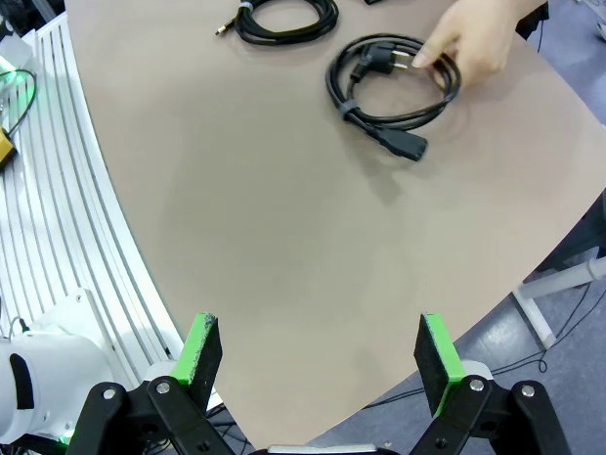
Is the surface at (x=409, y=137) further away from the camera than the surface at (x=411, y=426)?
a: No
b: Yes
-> a: No
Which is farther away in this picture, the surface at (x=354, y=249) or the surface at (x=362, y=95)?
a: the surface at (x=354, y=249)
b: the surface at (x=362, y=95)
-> b: the surface at (x=362, y=95)
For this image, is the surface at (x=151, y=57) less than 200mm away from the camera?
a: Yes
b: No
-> b: No
